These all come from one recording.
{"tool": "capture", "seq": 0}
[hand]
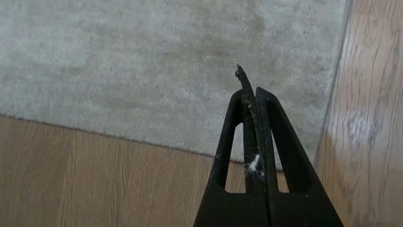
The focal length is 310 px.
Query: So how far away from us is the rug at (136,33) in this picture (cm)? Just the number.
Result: 63.4
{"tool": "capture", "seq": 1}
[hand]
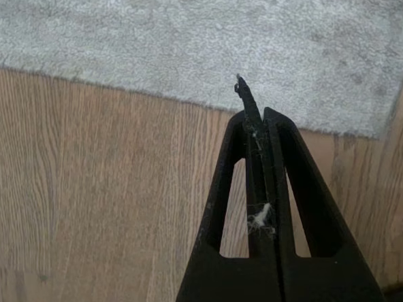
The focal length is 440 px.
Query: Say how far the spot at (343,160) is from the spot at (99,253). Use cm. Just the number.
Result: 33.4
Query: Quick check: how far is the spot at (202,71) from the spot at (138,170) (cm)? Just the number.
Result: 14.7
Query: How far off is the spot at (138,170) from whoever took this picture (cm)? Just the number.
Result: 53.2
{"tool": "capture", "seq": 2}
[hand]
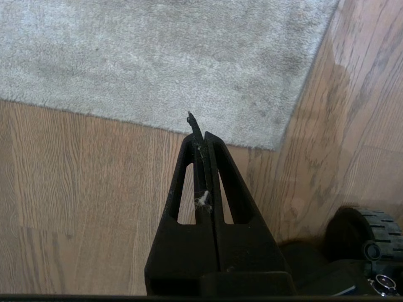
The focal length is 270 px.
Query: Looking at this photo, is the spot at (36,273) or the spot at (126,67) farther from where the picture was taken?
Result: spot at (36,273)
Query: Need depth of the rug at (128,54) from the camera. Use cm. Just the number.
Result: 43.0
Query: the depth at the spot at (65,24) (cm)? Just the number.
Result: 40.7
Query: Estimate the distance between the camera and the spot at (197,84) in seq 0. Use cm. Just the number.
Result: 62.2
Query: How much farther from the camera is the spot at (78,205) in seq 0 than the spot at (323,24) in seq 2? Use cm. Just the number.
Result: 22.4
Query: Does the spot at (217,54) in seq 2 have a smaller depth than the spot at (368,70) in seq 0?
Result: Yep.
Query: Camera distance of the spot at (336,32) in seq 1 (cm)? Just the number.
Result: 43.8
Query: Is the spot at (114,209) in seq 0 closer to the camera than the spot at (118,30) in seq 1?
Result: Nope.
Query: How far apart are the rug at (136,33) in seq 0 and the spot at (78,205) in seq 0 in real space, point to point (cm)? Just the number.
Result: 36.9
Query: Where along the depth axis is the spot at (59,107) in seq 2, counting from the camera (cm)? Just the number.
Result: 45.6
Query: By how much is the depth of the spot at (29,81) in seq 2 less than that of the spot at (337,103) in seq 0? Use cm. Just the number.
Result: 17.0
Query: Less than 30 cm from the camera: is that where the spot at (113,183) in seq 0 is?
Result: Nope.
